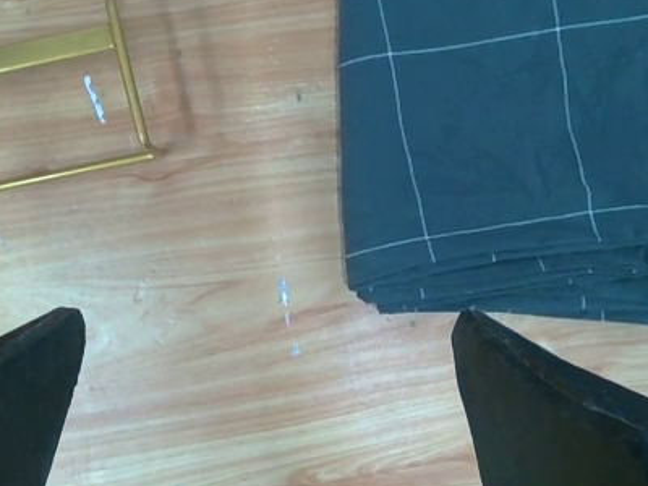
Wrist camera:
If I drew a straight line from the spot at [183, 234] to the spot at [195, 397], how long would it be in inches?
4in
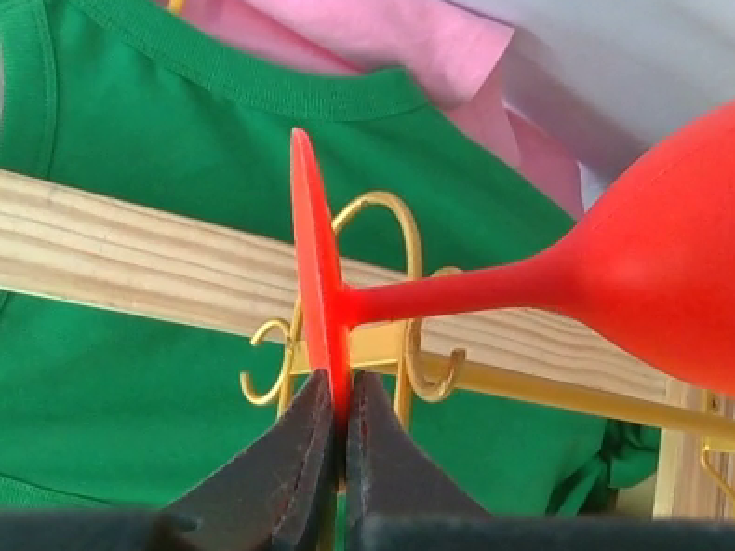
If I drew a straight line from the spot at [633, 401] to the spot at [287, 155], how long would it be in inches?
8in
